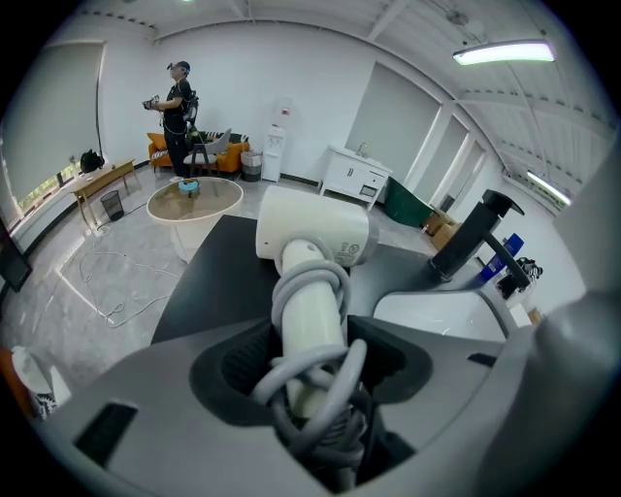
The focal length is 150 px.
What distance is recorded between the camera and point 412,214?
2310 mm

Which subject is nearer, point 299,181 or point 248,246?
point 248,246

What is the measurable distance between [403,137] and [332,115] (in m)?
1.38

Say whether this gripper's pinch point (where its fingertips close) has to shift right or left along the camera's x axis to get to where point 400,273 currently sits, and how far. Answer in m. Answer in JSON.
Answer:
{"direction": "right", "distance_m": 0.129}

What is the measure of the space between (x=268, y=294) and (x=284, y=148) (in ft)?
8.76

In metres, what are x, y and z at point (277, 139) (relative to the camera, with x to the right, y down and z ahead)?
(-0.494, -1.598, 1.833)

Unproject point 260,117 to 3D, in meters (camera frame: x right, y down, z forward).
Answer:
(-0.807, -2.056, 1.788)

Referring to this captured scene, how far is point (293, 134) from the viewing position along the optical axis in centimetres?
200.6

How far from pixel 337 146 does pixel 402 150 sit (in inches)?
51.25

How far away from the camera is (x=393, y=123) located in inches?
75.00

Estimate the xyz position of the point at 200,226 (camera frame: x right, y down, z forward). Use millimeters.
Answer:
(-569, -109, 639)

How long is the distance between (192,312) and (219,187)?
1.15 meters

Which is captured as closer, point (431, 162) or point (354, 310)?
point (354, 310)

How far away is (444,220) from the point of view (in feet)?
7.11

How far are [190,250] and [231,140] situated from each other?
87.24 inches

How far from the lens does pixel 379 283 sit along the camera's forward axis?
0.17 meters

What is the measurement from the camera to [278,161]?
2054 mm

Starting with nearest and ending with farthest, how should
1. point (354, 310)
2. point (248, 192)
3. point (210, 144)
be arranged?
point (354, 310)
point (210, 144)
point (248, 192)

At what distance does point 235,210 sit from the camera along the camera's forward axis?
2.522 ft

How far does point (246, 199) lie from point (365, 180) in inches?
70.05

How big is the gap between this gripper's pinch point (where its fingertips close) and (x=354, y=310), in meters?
0.04

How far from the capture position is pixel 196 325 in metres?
0.09

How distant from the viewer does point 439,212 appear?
7.382 feet

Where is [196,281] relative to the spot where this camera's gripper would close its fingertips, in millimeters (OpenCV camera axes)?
(-116, -21, 5)

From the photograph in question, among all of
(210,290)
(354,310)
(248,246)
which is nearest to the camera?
(210,290)
